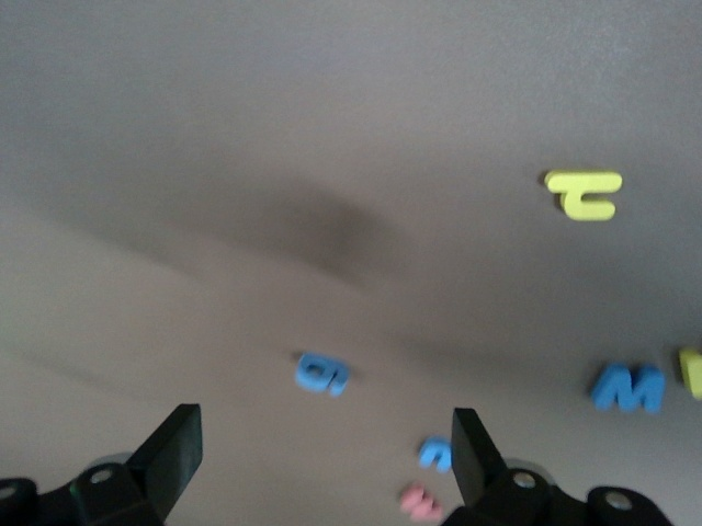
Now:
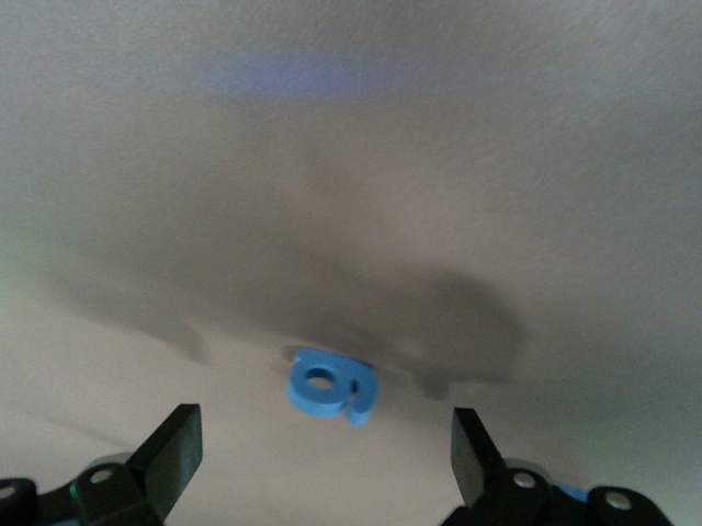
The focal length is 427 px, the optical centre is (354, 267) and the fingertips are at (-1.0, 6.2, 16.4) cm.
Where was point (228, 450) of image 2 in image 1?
[232, 421]
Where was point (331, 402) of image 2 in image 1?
[320, 383]
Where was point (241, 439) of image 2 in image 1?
[247, 411]
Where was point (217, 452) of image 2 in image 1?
[222, 422]
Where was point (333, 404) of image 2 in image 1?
[322, 384]
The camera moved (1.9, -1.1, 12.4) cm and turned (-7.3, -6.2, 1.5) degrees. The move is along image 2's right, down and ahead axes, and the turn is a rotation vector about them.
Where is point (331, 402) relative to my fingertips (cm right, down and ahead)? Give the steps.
In image 1: (320, 383)
Lens distortion: small
Without the rotation = (320, 383) rotated by (7.3, 6.2, -1.5) degrees = (369, 326)
Parallax in y = 326 − 402 = -76 px
Pixels from centre = 326 − 267 = 59 px
Depth = (focal length × move down − pixels from centre × move ahead) ÷ parallax = (427 × (-1.1) − 59 × 12.4) ÷ (-76) = (-469.7 − 731.6) ÷ (-76) = -1201.3 ÷ (-76) = 15.8 cm
Right of the camera = (x − centre x) × depth ÷ focal length = (331 − 354) × 15.8 ÷ 427 = -0.9 cm
Down from the camera = (y − centre y) × depth ÷ focal length = (402 − 267) × 15.8 ÷ 427 = 5.0 cm
Offset = (right, down, depth) − fingertips = (-0.9, 5.0, 15.8) − (-1.0, 6.2, 16.4) = (0.1, -1.2, -0.6) cm
Between the fingers? maybe
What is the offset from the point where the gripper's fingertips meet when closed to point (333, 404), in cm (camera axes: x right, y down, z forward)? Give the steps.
In image 1: (322, 384)
Lens distortion: small
Without the rotation = (322, 384) rotated by (7.3, 6.2, -1.5) degrees = (371, 327)
Parallax in y = 327 − 404 = -77 px
Pixels from centre = 327 − 267 = 60 px
Depth = (focal length × move down − pixels from centre × move ahead) ÷ parallax = (427 × (-1.1) − 60 × 12.4) ÷ (-77) = (-469.7 − 744) ÷ (-77) = -1213.7 ÷ (-77) = 15.8 cm
Right of the camera = (x − centre x) × depth ÷ focal length = (333 − 354) × 15.8 ÷ 427 = -0.8 cm
Down from the camera = (y − centre y) × depth ÷ focal length = (404 − 267) × 15.8 ÷ 427 = 5.1 cm
Offset = (right, down, depth) − fingertips = (-0.8, 5.1, 15.8) − (-1.0, 6.2, 16.4) = (0.2, -1.1, -0.6) cm
Between the fingers? maybe
